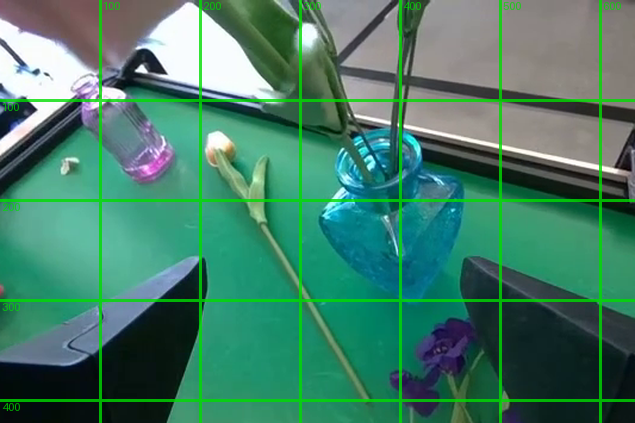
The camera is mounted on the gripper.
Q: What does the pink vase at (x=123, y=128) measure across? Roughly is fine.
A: 0.06 metres
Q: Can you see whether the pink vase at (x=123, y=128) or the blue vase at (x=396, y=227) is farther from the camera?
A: The pink vase
